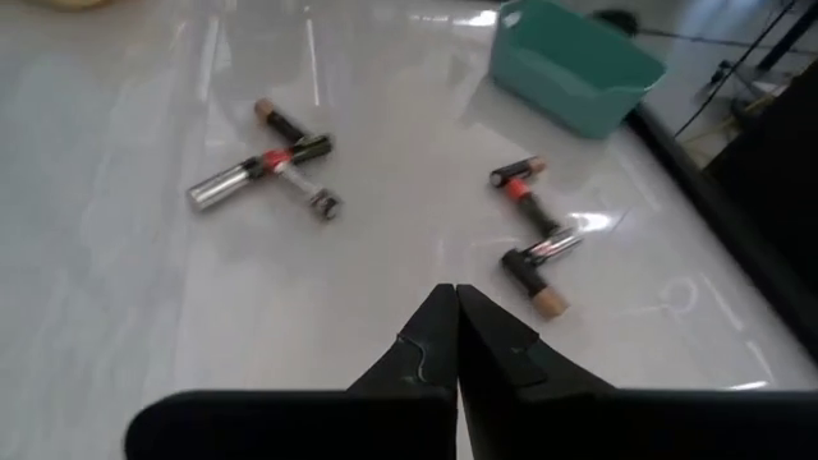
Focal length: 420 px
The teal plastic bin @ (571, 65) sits 41.5 centimeters from the gripper's fingertips.
